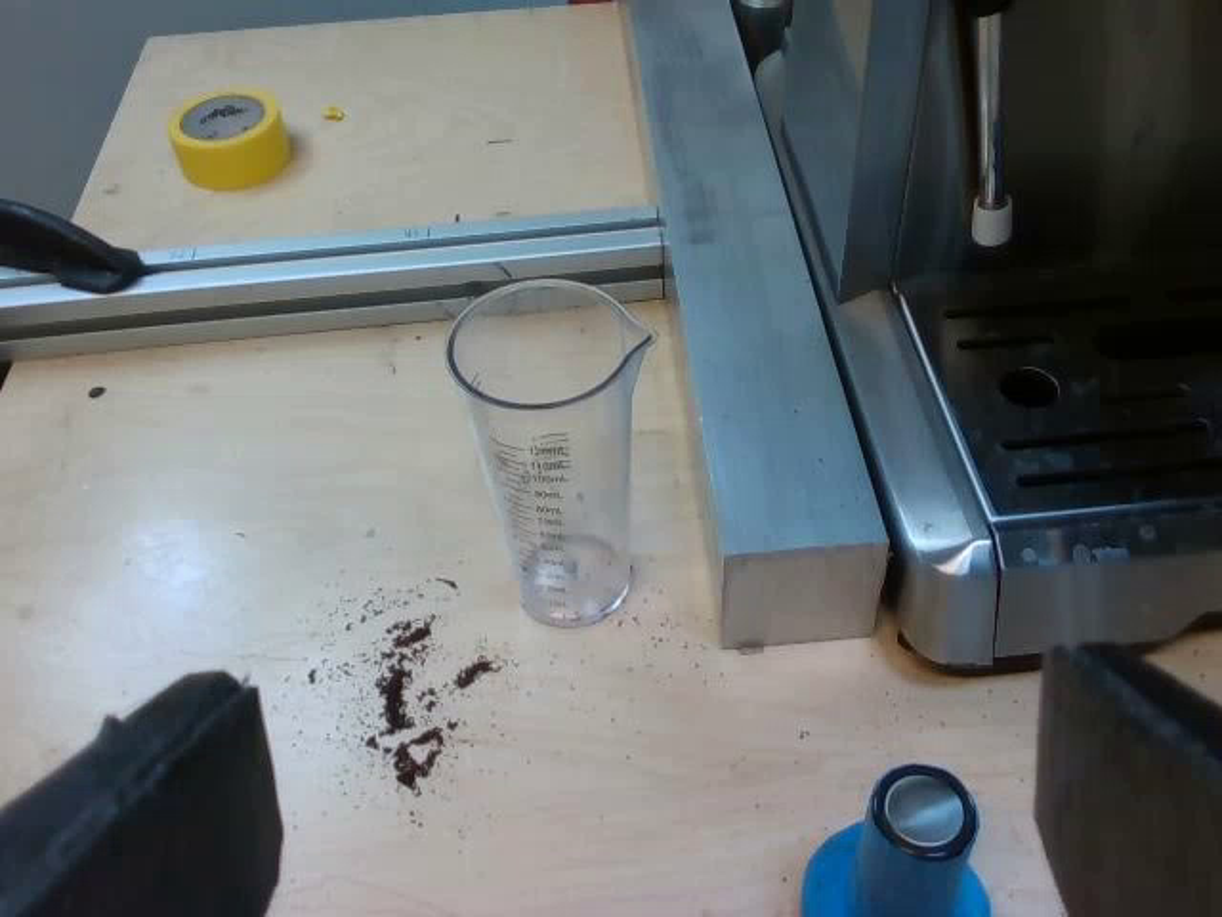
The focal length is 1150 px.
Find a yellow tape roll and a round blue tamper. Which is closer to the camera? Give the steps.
Yellow tape roll: pixel (226, 134), depth: about 57.1 cm
Round blue tamper: pixel (898, 864), depth: about 27.2 cm
Depths: 27.2 < 57.1
Closer: round blue tamper
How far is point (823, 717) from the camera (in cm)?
36.7
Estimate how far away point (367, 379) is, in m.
0.483
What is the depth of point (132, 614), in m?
0.408
